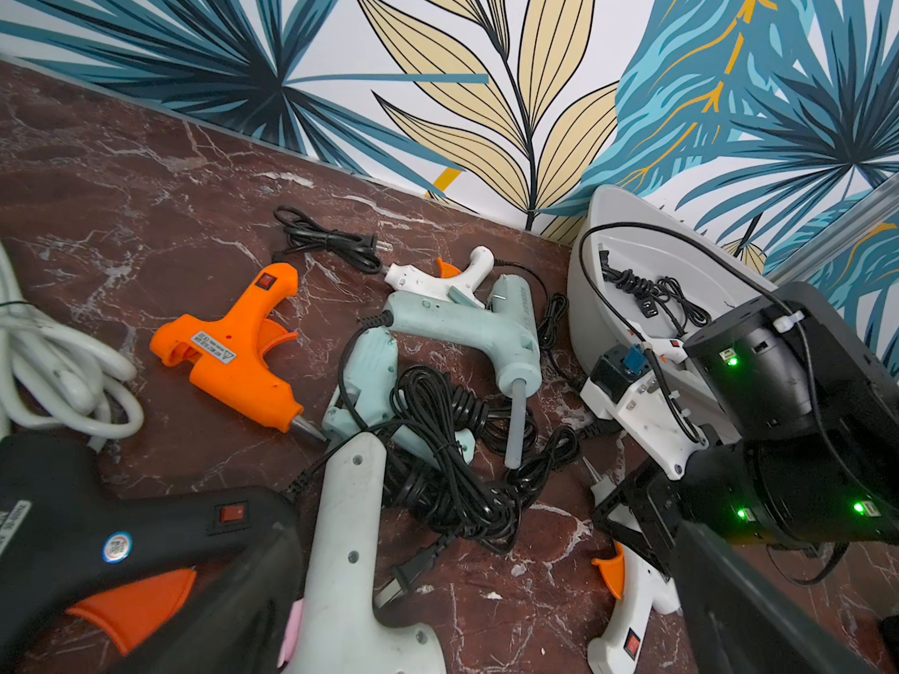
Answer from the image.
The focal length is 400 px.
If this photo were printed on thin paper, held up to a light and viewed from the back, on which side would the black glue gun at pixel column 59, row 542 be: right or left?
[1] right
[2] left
1
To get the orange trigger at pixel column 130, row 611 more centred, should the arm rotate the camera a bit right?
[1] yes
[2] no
2
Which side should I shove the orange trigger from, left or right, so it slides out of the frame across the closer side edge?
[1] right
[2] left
1
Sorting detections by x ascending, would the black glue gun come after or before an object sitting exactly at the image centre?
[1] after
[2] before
2
